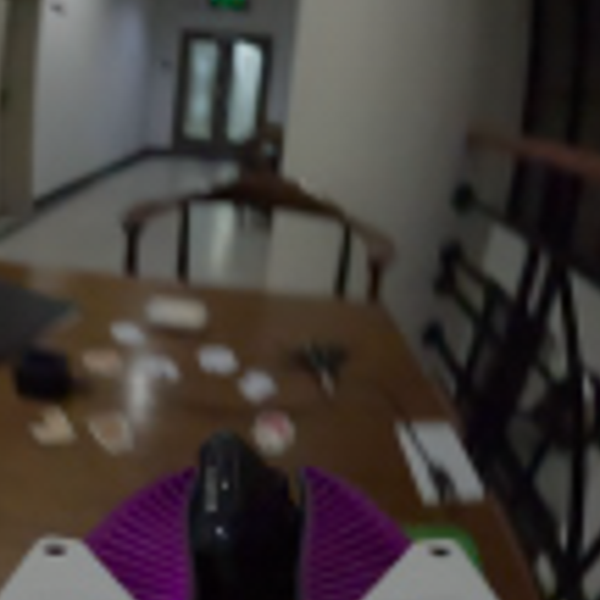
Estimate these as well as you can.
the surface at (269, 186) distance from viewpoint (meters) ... 1.29
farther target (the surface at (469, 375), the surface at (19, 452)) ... surface at (469, 375)
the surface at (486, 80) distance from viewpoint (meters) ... 1.35
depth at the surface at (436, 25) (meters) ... 1.25
